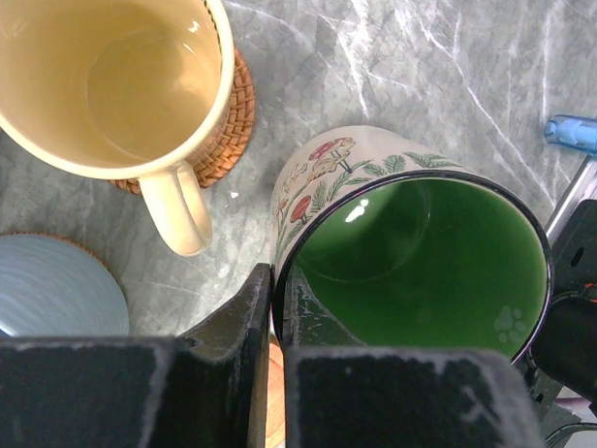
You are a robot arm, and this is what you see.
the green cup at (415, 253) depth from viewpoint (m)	0.208
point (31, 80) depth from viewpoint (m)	0.134
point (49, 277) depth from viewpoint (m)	0.167
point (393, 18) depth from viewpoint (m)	0.238
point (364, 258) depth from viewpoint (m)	0.218
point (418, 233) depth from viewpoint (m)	0.207
